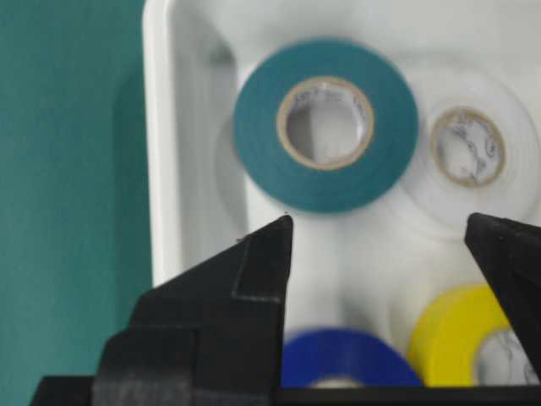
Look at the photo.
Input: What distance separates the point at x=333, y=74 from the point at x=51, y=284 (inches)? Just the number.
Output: 5.4
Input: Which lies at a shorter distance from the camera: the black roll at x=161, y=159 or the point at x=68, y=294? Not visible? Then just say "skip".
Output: skip
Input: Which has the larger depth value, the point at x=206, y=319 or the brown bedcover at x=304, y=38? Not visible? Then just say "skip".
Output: skip
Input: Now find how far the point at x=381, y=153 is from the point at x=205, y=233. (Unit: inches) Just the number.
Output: 3.1
